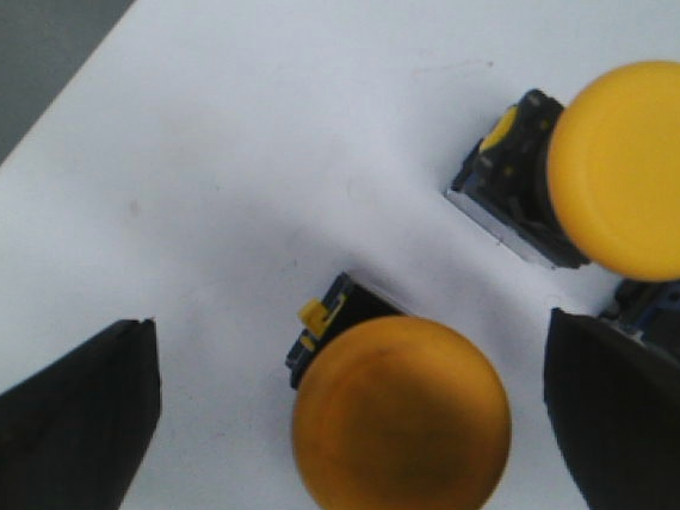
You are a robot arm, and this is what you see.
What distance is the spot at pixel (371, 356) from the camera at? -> About 9.9 cm.
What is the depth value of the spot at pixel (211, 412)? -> About 17.4 cm.
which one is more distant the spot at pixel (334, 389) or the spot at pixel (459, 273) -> The spot at pixel (459, 273).
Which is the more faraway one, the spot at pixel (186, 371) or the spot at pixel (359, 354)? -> The spot at pixel (186, 371).
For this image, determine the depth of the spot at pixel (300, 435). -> About 10.2 cm.
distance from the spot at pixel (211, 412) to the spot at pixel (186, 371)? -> About 1.4 cm.
